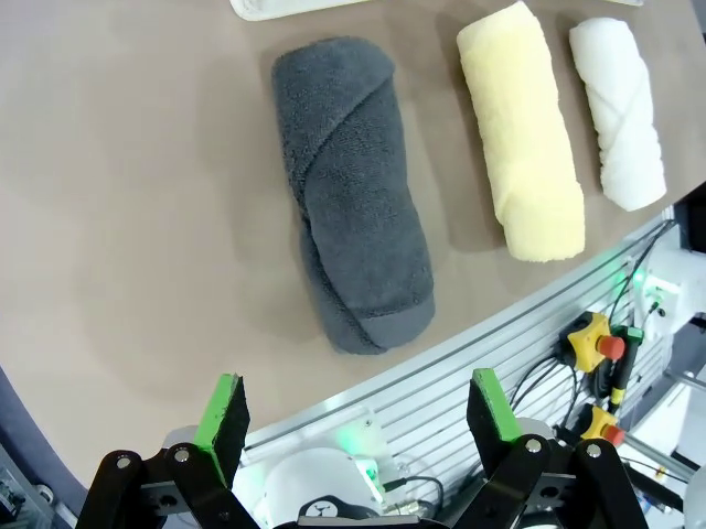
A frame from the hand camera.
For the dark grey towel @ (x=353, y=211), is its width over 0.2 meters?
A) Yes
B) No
B) No
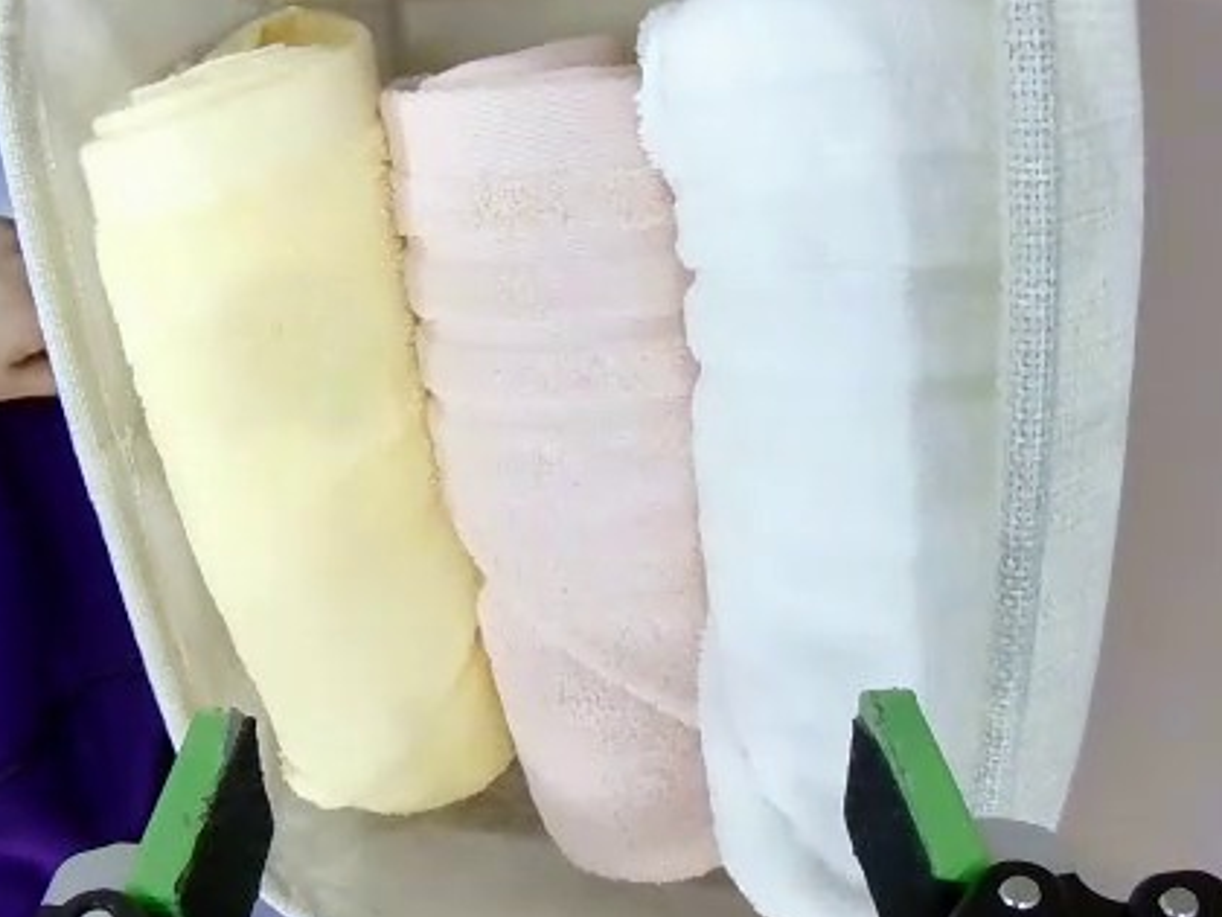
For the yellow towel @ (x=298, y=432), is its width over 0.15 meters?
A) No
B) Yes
A) No
